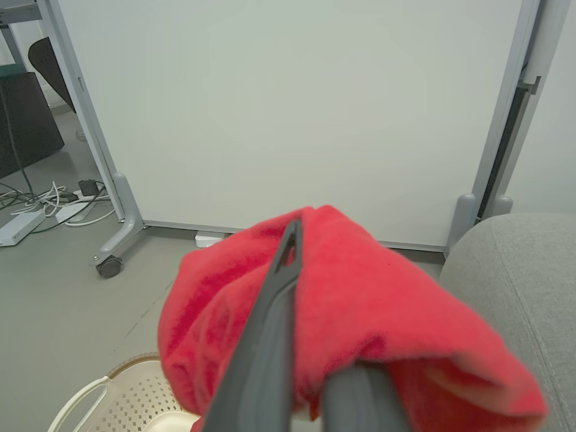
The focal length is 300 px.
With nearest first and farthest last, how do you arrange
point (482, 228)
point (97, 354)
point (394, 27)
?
point (482, 228) < point (394, 27) < point (97, 354)

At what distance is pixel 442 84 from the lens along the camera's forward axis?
1.826ft

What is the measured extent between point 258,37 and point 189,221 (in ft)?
1.85

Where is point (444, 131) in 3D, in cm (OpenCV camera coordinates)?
(33.7, -18.3, 60.4)

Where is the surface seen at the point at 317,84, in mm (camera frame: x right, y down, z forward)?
(63, -281, 618)

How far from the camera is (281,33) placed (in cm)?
58.5

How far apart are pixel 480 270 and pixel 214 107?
0.64 metres

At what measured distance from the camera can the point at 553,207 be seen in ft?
2.06

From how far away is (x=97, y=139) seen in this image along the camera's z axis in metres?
0.84

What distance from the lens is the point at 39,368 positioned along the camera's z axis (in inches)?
25.09

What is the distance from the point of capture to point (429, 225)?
0.74 meters

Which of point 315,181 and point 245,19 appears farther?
point 315,181

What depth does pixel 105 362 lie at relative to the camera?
0.64 metres

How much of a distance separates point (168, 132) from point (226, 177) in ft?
0.60

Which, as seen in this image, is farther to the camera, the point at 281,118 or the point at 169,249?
the point at 169,249

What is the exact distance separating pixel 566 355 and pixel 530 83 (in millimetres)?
530

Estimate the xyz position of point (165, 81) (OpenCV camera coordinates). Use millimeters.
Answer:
(-287, -318, 700)

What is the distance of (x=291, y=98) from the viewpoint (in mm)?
649

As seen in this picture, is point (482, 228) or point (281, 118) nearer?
point (482, 228)

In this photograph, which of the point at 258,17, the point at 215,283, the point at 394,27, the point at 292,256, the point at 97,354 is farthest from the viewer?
the point at 97,354

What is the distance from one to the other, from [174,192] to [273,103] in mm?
413

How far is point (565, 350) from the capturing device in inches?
8.86

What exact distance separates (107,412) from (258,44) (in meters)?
0.70
